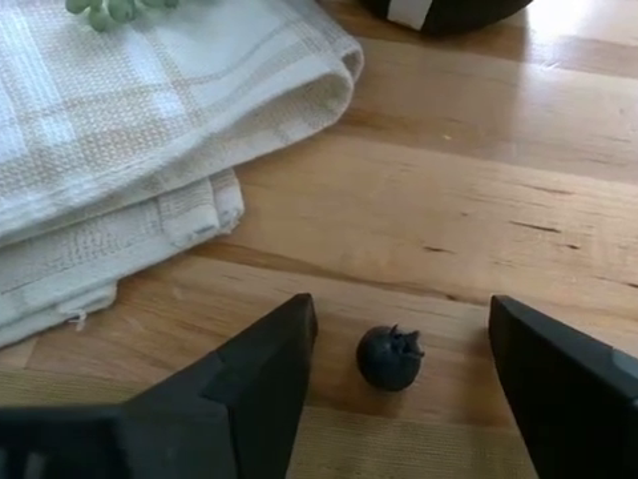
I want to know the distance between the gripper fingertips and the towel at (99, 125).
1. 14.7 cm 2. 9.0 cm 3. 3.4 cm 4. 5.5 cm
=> 2
